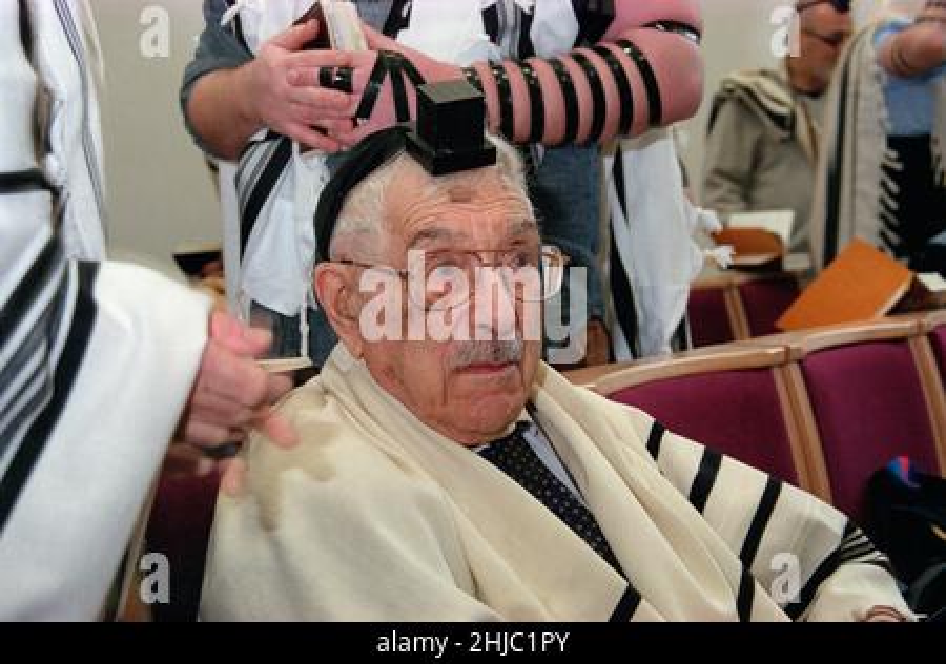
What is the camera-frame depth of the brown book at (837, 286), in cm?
218.9
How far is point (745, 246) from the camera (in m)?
2.91
